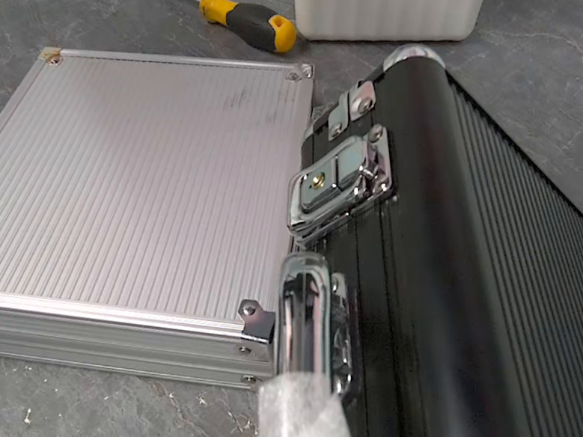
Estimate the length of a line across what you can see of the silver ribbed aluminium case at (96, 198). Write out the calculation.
Physical span: about 21.0 cm
Opposite edges: (74, 364), (116, 53)
Span in the image = sqrt((116 - 74)^2 + (364 - 53)^2) = 314 px
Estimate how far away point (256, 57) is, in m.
0.468
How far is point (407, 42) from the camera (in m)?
0.523
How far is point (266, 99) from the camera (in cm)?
33.6
